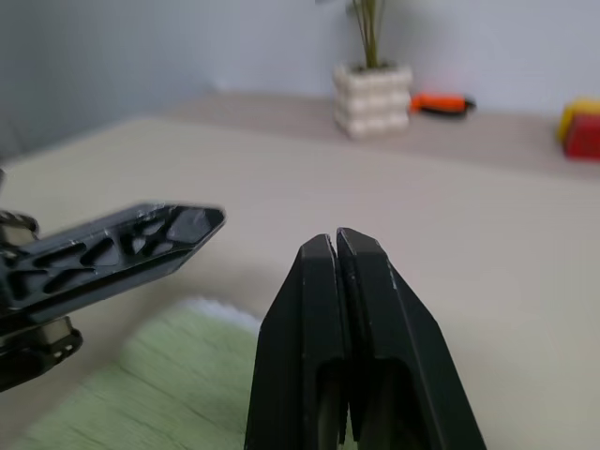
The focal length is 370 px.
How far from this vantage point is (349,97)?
1.500ft

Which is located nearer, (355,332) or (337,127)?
(355,332)

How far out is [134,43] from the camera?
2.688 ft

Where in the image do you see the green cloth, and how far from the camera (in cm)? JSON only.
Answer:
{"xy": [178, 374], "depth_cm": 19.4}

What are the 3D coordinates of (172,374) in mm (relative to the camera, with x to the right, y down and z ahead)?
(-65, 79, 193)

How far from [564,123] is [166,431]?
0.469 m

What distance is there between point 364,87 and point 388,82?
0.036 metres

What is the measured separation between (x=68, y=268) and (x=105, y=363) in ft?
0.359

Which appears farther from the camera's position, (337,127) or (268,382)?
(337,127)

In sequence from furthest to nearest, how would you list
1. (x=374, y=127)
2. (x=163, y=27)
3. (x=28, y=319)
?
1. (x=163, y=27)
2. (x=374, y=127)
3. (x=28, y=319)

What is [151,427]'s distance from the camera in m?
0.170

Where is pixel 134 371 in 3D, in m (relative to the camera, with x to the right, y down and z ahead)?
(-0.088, 0.080, 0.198)

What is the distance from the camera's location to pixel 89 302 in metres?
0.124

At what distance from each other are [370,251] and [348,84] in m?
0.418

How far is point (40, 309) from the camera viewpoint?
11.5cm

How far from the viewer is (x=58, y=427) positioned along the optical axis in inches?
6.99

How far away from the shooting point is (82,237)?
0.126 m

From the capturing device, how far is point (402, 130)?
48.2cm
